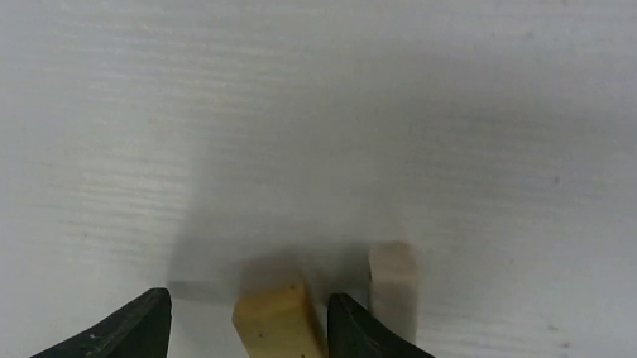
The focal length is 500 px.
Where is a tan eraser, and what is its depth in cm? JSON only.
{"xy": [276, 324], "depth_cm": 13.6}
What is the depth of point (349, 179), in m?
0.131
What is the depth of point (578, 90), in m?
0.116
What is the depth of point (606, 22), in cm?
10.9
